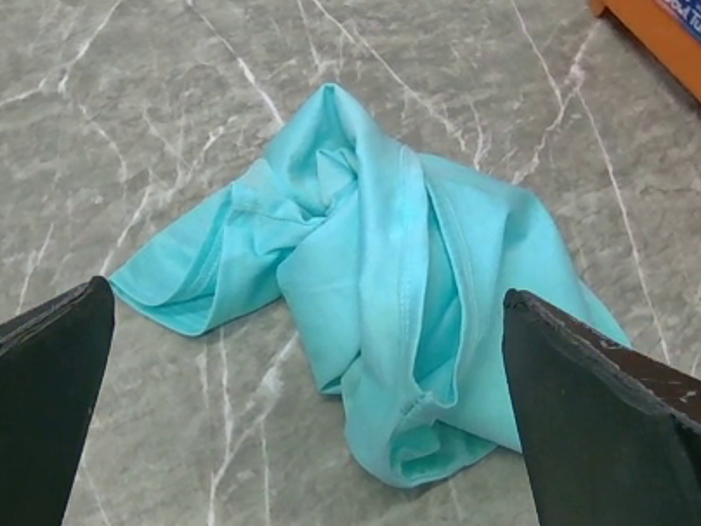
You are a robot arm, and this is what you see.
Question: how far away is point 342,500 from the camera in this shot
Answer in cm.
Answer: 37.9 cm

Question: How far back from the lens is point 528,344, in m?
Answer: 0.133 m

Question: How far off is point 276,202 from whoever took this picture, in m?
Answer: 0.400 m

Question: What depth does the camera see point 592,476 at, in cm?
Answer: 10.1 cm

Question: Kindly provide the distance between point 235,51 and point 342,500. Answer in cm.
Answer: 36.4 cm

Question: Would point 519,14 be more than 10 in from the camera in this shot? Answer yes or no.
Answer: yes

